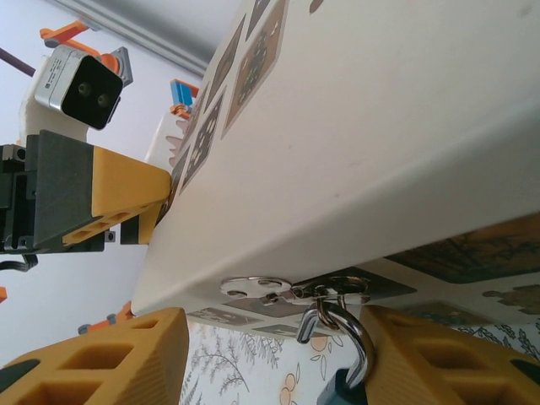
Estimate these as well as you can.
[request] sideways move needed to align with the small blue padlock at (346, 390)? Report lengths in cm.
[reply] Right by 1.9cm
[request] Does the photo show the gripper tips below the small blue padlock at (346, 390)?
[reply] No
